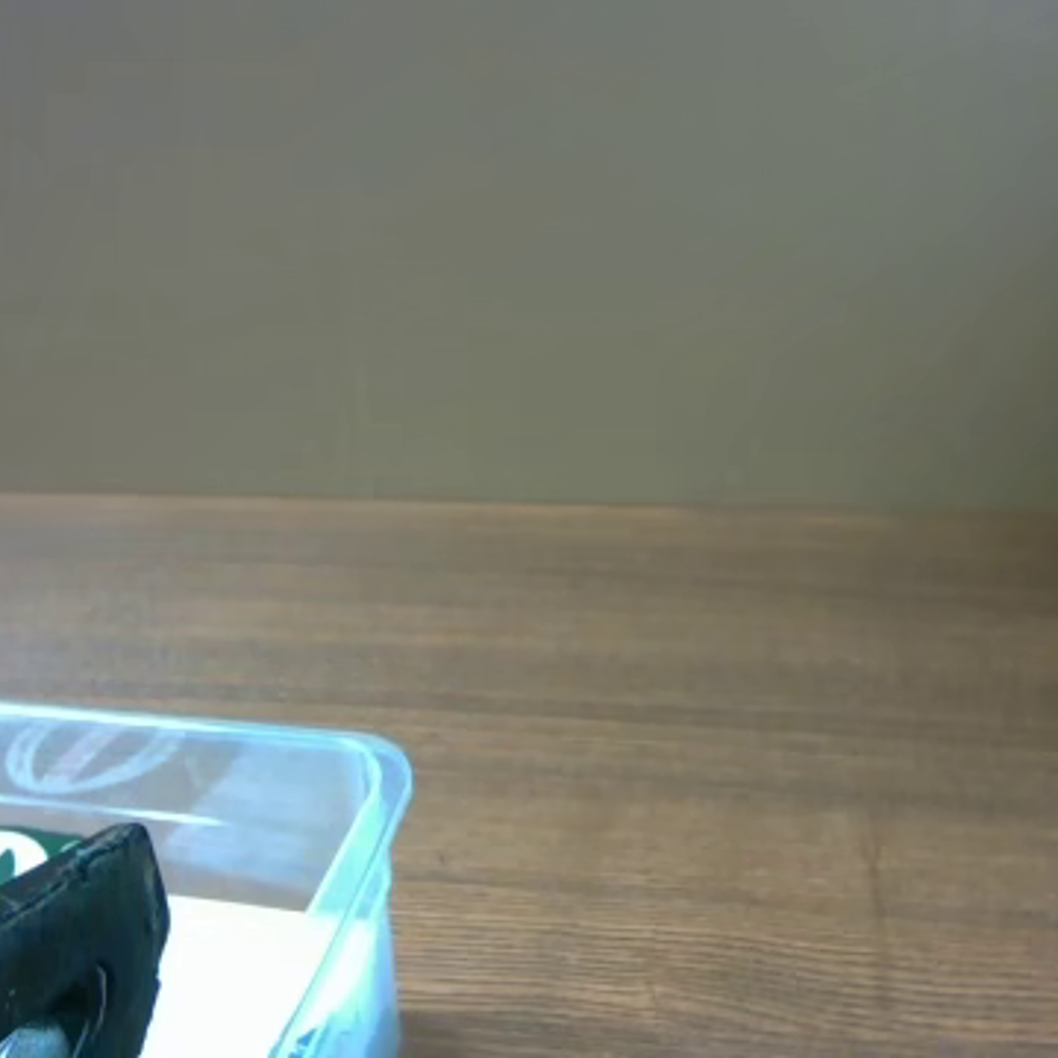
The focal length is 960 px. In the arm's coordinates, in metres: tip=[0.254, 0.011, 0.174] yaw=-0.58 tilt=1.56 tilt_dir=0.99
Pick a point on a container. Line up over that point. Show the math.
Container: pixel (265, 806)
Going straight down, the gripper lands: below the picture
Error right in the picture ~ -0.107 m
Error up in the picture ~ 0.136 m
Picture right, in the arm's axes = (cos(yaw), sin(yaw)) = (cos(-0.58), sin(-0.58)) = (0.836, -0.548)
Picture up, in the arm's axes = (-sin(yaw), cos(yaw)) = (0.548, 0.836)
Move = error right * picture right + error up * picture up = -0.107 * (0.836, -0.548) + 0.136 * (0.548, 0.836) = (-0.015, 0.172) m
New position = tip + move = (0.254, 0.011) + (-0.015, 0.172) = (0.239, 0.183) m
Distance to move = sqrt((-0.015)**2 + 0.172**2) = 0.173 m
Lined up before moving (within 0.02 m)? 0.173 >= 0.02, so no
